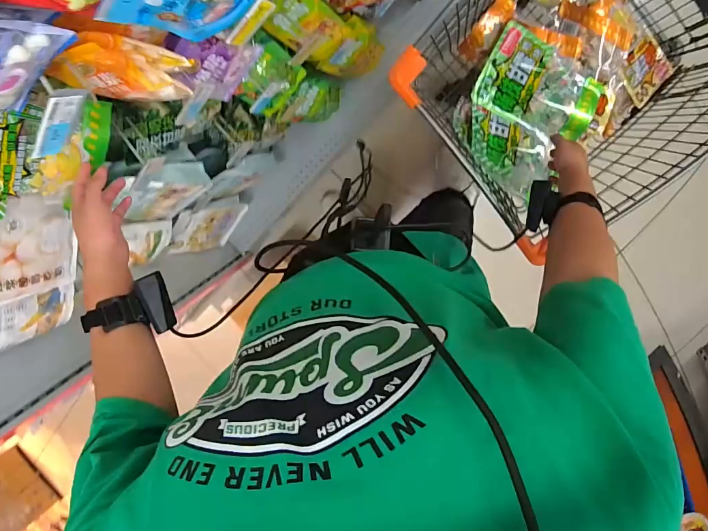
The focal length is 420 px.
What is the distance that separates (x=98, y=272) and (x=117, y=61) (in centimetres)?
26.5

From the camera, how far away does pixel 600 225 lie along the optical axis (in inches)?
17.73

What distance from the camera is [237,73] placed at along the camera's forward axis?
2.362 ft

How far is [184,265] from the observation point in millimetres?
1224

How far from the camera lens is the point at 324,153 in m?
1.29

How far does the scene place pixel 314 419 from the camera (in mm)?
278

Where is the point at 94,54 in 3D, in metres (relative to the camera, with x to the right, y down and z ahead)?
(-0.306, -0.256, 0.387)

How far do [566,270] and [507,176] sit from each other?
0.41 m

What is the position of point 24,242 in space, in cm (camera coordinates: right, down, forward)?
(-52.3, -2.6, 52.0)

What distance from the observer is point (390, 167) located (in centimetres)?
131.3

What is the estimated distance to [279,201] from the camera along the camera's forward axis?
4.498 feet

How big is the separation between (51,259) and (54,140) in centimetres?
34.0

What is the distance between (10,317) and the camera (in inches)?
23.42

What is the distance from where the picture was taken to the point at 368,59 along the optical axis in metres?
1.05

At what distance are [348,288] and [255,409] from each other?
165mm

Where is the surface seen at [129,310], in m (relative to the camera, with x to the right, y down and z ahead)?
(-0.249, 0.055, 0.423)
